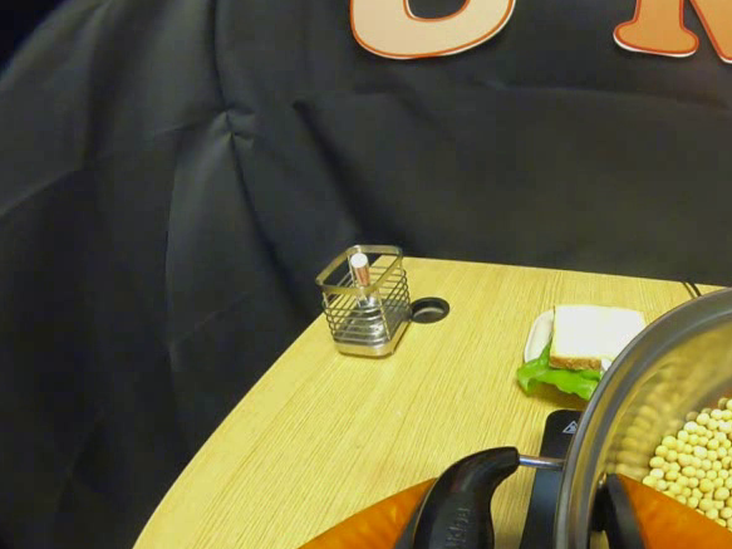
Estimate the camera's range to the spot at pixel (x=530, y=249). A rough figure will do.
~58 centimetres
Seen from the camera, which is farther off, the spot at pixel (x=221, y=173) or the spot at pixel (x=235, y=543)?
the spot at pixel (x=221, y=173)
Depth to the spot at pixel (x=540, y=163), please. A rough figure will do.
~47 centimetres
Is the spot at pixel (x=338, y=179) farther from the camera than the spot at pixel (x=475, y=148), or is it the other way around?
the spot at pixel (x=338, y=179)
